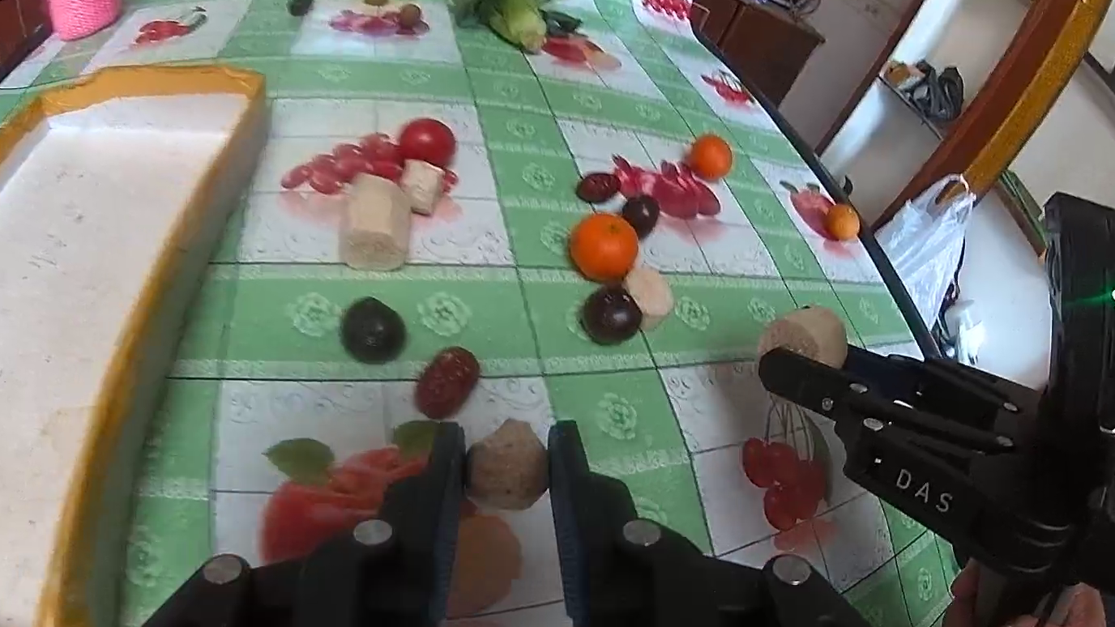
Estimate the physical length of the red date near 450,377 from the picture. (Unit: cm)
2.9 centimetres
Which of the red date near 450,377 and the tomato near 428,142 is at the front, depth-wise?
The red date
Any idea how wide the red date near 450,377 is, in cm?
1.9 centimetres
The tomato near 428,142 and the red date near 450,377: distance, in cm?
13.2 centimetres
